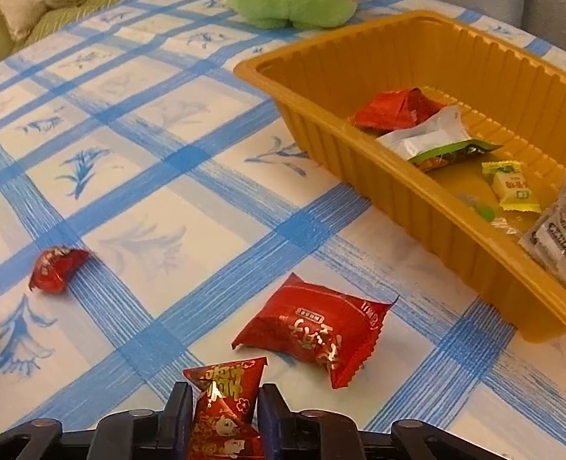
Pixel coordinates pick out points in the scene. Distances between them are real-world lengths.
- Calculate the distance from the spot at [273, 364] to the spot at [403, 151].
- 6.3 inches
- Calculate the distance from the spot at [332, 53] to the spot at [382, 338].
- 8.5 inches
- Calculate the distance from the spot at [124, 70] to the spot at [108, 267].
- 11.7 inches
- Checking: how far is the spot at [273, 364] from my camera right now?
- 8.0 inches
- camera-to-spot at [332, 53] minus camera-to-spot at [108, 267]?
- 2.7 inches
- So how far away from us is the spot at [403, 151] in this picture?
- 10.9 inches
